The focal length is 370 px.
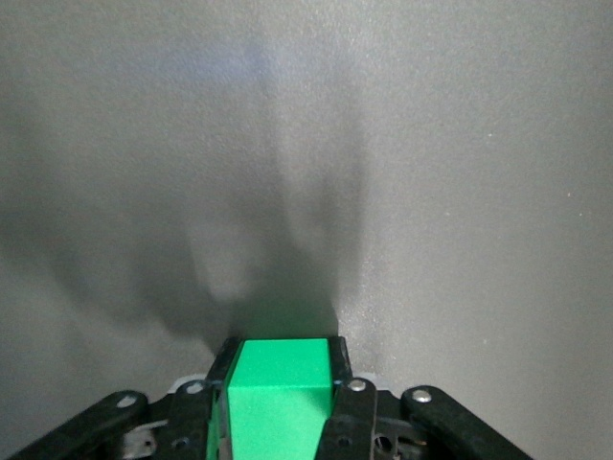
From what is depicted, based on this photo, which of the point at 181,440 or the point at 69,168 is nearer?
the point at 181,440

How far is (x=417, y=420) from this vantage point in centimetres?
10.3

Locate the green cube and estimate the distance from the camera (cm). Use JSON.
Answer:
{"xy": [277, 399], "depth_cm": 11.8}

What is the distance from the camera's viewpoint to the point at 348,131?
137mm

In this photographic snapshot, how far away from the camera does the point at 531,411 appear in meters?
0.182

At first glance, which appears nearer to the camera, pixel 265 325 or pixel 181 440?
pixel 181 440

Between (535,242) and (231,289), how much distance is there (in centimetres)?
13.0

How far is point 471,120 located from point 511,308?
0.085 metres

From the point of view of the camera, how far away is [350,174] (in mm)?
141

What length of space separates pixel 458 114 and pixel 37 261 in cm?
16.8

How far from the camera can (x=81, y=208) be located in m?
0.135

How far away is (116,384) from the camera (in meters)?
0.156

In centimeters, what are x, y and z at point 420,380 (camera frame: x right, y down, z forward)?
(5.1, 6.8, 17.1)

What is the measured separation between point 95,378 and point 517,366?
18.9cm

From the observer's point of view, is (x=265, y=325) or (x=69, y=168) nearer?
(x=69, y=168)

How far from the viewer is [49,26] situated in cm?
11.9

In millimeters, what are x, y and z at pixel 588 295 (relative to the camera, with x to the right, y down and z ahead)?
(127, 28, 167)

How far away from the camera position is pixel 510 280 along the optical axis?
0.161 m
